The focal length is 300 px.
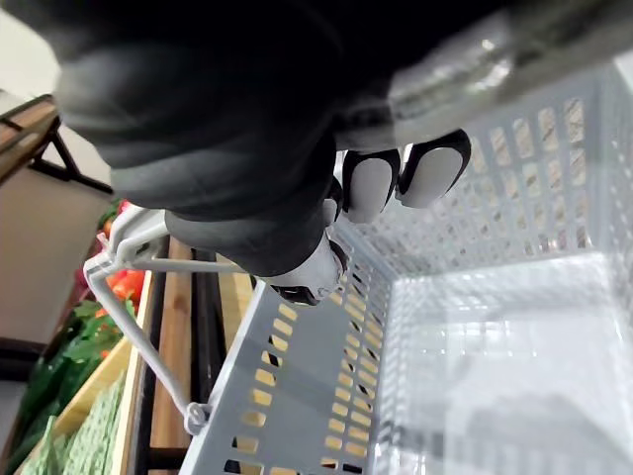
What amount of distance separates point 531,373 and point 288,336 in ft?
0.724

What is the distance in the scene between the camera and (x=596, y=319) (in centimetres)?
25.1

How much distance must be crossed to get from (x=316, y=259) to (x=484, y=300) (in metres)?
0.293

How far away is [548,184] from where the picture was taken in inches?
9.47

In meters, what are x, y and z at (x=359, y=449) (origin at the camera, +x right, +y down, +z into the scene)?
(0.051, 0.202, 0.300)

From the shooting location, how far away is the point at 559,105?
199 mm

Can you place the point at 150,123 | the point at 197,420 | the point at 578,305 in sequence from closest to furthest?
the point at 150,123 → the point at 197,420 → the point at 578,305

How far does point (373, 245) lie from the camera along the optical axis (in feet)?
1.187

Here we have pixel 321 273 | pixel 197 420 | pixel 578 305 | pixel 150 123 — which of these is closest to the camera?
pixel 150 123

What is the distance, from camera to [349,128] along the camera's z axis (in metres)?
0.065

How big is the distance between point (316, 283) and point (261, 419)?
6.87 inches

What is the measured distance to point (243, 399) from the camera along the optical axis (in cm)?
21.7

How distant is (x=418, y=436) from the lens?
0.294m

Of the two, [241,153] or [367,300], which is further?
[367,300]

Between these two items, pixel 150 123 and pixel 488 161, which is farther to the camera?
pixel 488 161

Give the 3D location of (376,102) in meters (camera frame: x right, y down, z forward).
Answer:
(0.013, -0.029, 0.059)

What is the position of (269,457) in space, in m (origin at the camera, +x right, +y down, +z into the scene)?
(-0.029, 0.156, 0.224)

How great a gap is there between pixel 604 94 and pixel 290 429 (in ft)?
1.049

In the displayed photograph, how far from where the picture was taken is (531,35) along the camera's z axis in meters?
0.043

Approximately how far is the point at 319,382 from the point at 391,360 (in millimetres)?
108

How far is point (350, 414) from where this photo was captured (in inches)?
11.81

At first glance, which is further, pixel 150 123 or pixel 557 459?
pixel 557 459

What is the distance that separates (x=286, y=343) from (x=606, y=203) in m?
0.279
